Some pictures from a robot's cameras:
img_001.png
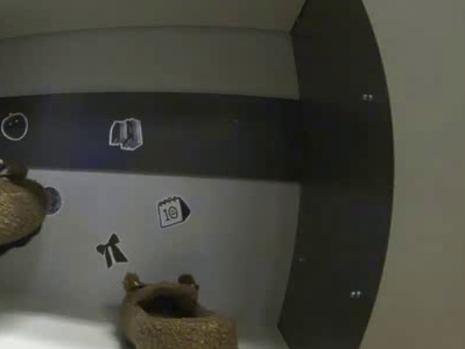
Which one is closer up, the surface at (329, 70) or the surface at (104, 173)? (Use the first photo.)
The surface at (329, 70)
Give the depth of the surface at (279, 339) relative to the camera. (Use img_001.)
426 mm
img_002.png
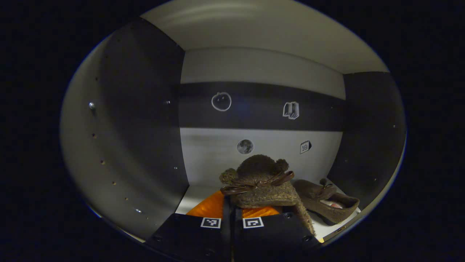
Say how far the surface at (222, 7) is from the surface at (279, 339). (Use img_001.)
461 mm
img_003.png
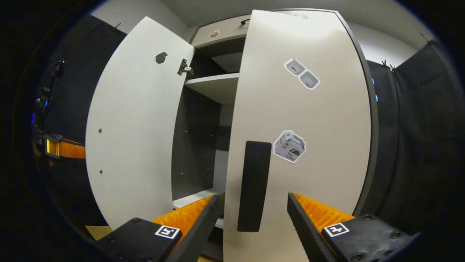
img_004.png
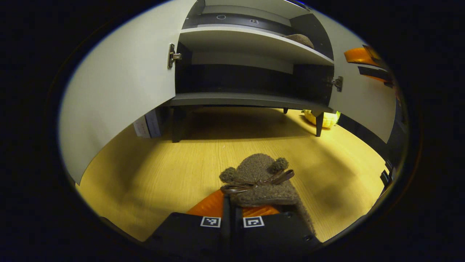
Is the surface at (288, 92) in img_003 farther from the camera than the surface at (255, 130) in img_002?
No
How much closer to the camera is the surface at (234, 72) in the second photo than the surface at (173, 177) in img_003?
213 mm
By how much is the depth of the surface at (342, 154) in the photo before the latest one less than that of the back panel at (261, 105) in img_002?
62 mm
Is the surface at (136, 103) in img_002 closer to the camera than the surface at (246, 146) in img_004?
Yes
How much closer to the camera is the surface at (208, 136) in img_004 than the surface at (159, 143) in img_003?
62 mm
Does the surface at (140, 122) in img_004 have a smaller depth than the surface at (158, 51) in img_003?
Yes
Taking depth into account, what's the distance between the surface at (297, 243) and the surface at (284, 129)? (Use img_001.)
161 mm
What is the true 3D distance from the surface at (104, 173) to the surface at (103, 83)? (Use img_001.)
141 mm
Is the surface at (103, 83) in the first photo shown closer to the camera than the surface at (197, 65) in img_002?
No
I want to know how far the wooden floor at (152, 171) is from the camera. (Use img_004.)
182 mm
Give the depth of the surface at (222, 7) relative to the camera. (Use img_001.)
446 mm
